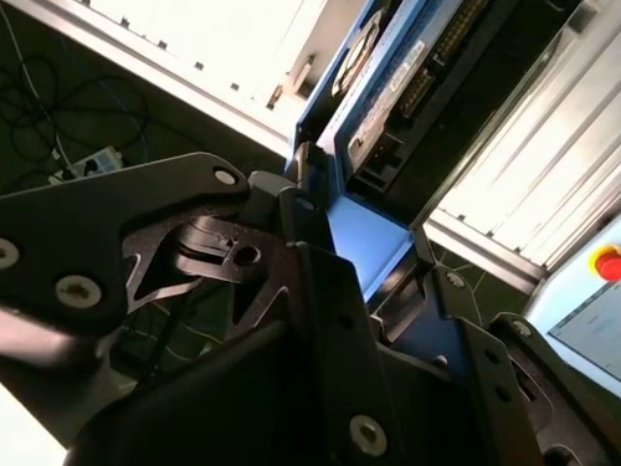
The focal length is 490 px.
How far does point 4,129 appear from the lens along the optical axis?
4.550 feet

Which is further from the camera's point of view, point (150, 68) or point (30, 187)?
point (30, 187)

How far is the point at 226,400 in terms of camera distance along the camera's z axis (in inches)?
2.71

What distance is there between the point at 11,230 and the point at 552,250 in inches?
22.68

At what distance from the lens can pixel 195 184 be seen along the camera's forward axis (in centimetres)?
10.3

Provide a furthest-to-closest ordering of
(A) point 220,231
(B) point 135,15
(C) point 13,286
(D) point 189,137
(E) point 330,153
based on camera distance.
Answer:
(D) point 189,137
(B) point 135,15
(E) point 330,153
(A) point 220,231
(C) point 13,286

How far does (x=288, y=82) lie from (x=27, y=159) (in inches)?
48.90

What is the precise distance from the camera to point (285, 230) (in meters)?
0.107

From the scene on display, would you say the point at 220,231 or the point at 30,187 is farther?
the point at 30,187

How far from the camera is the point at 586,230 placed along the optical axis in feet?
1.762

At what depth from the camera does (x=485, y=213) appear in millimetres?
537

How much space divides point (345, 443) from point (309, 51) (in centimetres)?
44.4

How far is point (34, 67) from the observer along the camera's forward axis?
1.310m

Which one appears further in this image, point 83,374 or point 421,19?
point 421,19

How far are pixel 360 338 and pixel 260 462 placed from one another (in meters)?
0.028

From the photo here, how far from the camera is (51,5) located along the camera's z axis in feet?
1.535

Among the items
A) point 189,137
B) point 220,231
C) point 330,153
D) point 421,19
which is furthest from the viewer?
point 189,137

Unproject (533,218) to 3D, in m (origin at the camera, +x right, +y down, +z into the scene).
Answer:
(0.243, -0.016, 0.535)

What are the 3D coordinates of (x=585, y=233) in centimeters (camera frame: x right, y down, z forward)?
(30.2, 0.0, 53.8)

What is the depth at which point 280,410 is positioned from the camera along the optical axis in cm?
7.2

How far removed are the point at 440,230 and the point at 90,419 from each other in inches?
20.31

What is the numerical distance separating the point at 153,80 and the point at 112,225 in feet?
1.479

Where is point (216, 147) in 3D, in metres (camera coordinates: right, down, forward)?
(-0.264, -0.242, 1.383)
